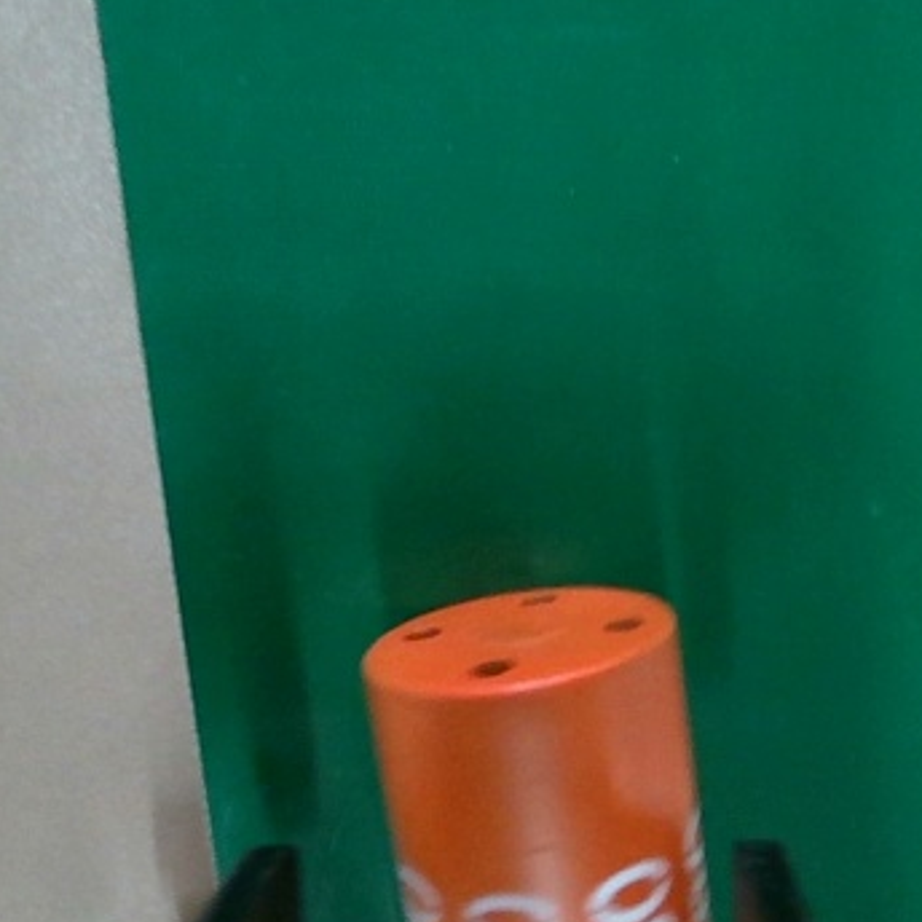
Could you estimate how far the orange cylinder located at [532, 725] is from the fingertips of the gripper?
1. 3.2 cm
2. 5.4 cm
2.
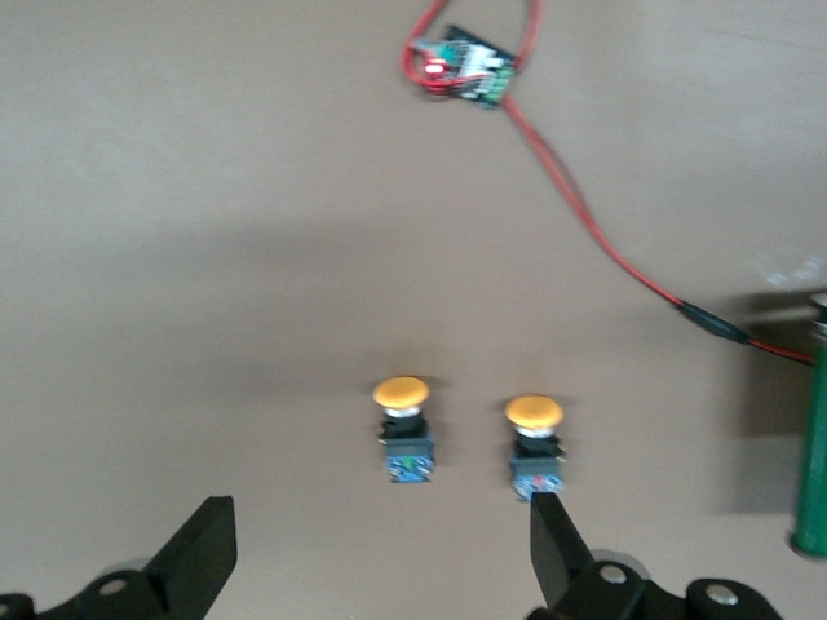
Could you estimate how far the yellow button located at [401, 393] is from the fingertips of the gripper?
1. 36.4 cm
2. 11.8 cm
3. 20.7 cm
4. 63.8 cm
3.
